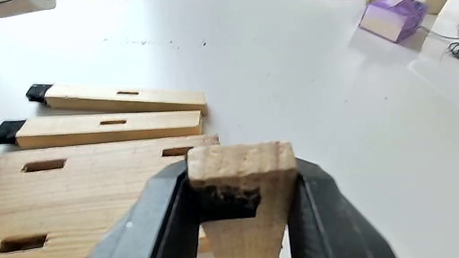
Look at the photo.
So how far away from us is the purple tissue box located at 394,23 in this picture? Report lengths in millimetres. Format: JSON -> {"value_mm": 582}
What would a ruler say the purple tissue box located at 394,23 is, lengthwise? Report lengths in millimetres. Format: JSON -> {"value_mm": 124}
